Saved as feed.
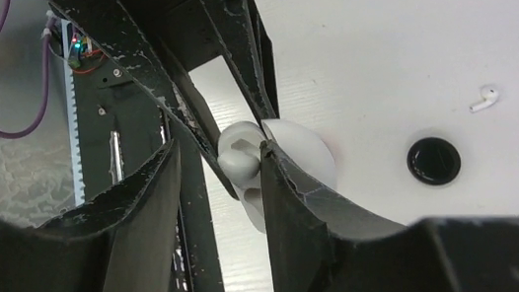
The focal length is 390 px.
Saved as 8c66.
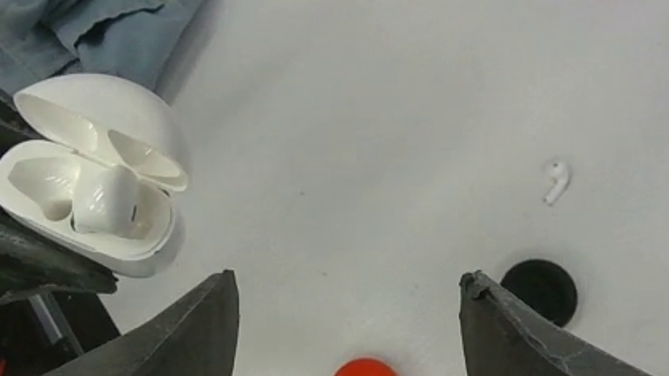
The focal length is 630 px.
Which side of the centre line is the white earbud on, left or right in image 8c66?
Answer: Left
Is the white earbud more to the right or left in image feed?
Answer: Right
